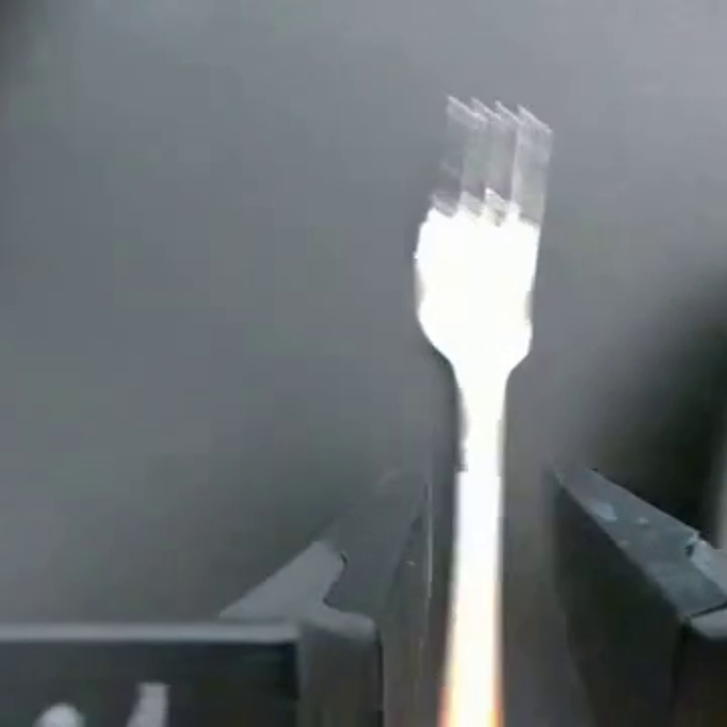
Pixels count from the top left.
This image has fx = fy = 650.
Q1. Where in the image can you see the handle?
A1. [473, 586]

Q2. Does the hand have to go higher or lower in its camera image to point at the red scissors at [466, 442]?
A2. not visible

